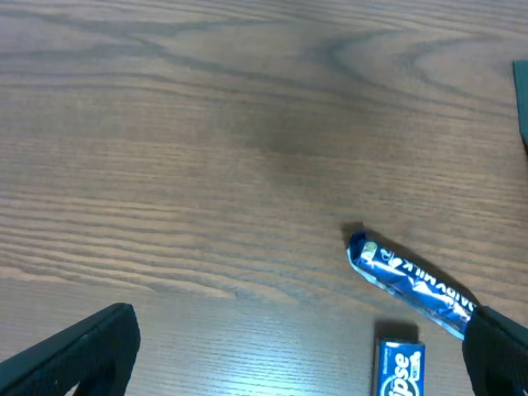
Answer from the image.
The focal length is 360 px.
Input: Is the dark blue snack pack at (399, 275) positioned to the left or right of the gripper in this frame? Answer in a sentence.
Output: Relative to the end effector, the dark blue snack pack at (399, 275) falls on the right.
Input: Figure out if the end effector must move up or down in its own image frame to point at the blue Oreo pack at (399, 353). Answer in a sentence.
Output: For the jaws to point directly at the blue Oreo pack at (399, 353), the camera frame direction is down.
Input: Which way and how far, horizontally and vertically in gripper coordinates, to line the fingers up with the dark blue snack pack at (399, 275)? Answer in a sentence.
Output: Move the gripper 87 millimetres to the right and 122 millimetres down.
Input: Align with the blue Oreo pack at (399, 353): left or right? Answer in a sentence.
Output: Aligning the TCP with the blue Oreo pack at (399, 353) requires a shift to the right.
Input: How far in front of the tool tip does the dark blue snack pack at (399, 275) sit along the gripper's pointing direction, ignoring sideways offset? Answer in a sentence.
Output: The along-axis distance from the fingertips to the dark blue snack pack at (399, 275) works out to 175 millimetres.
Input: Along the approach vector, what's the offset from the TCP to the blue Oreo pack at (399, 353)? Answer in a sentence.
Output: Counting only the direction the gripper points, the blue Oreo pack at (399, 353) is ahead of the jaw tips by 139 millimetres.
